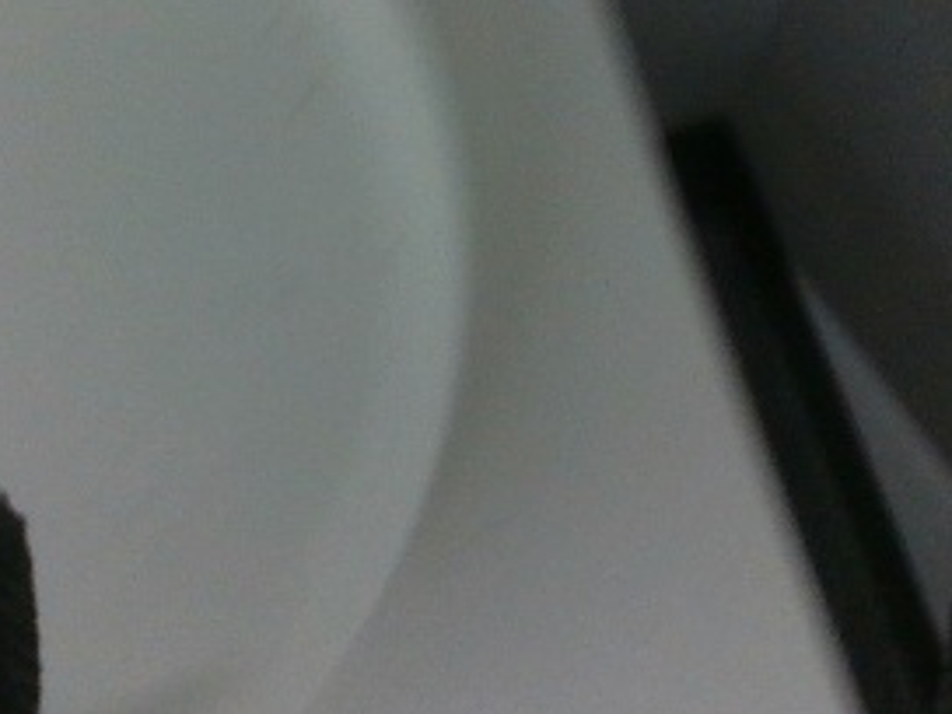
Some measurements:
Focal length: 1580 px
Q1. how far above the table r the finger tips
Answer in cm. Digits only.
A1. 13

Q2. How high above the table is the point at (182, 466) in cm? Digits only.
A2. 0

